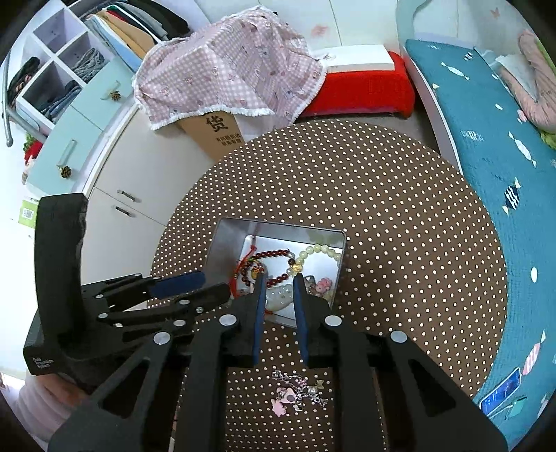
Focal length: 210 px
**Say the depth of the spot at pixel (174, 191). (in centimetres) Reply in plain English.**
From where the picture was taken, the spot at pixel (174, 191) is about 101.8 cm away.

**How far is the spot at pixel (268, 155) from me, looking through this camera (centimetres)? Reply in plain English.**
The spot at pixel (268, 155) sits 34.4 cm from the camera.

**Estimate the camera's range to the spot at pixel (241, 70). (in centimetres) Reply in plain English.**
From where the picture was taken, the spot at pixel (241, 70) is about 66.9 cm away.

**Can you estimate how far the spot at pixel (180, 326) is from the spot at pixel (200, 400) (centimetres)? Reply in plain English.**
The segment joining the spot at pixel (200, 400) and the spot at pixel (180, 326) has a length of 3.8 cm.

